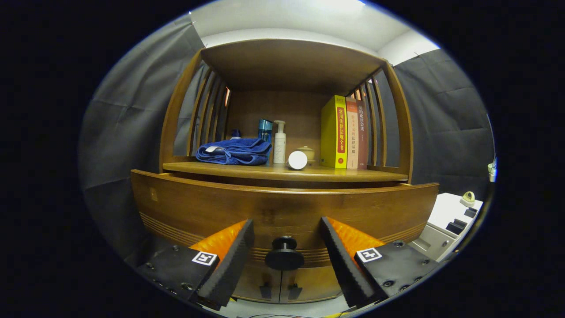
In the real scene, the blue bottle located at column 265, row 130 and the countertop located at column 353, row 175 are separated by 37.5 cm, point to point.
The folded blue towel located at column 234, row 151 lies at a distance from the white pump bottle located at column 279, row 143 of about 23.8 cm.
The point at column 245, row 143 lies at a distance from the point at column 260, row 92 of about 35.7 cm.
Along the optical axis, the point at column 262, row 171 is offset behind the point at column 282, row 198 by 8.1 cm.
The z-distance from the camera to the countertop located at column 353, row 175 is 24.6 cm.
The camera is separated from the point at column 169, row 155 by 25.0 cm.
